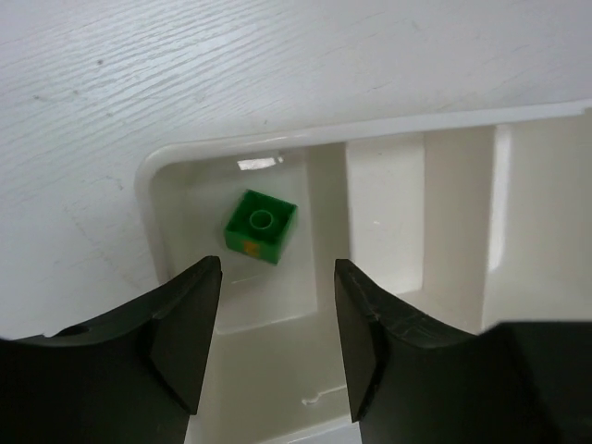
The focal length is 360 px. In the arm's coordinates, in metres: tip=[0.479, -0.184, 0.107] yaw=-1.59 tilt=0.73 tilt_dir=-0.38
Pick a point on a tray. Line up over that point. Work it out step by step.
Tray: pixel (370, 130)
Spot straight below the gripper: (246, 230)
Gap right in the picture ≈ 0.038 m
Gap up in the picture ≈ 0.054 m
Picture right, in the arm's axes = (cos(yaw), sin(yaw)) = (cos(-1.59), sin(-1.59)) = (-0.019, -1.000)
Picture up, in the arm's axes = (-sin(yaw), cos(yaw)) = (1.000, -0.019)
Move = gap right * picture right + gap up * picture up = 0.038 * (-0.019, -1.000) + 0.054 * (1.000, -0.019) = (0.053, -0.039) m
Target = tip + move = (0.479, -0.184) + (0.053, -0.039) = (0.532, -0.223) m
Length of the move = sqrt(0.053^2 + (-0.039)^2) = 0.066 m
Lined up before moving (within 0.02 m)? 0.066 >= 0.02, so no
